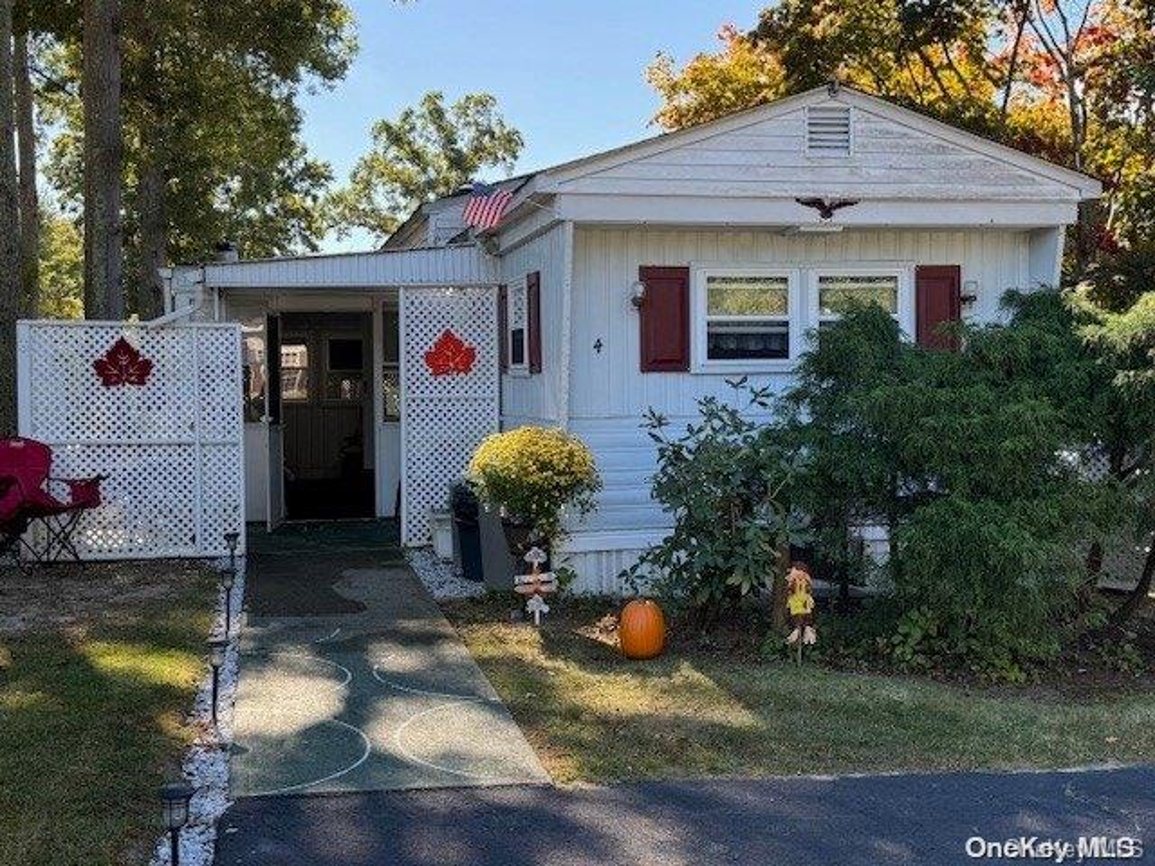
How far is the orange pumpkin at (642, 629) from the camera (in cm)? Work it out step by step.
Opposite edges: (642, 598), (642, 659)
Real size ≈ 35.2 cm
Apparent size = 659 - 598 = 61 px
Focal length ≈ 1150 px
Depth = focal length × real size / apparent size = 1150 × 35.2 / 61 = 663.6 cm
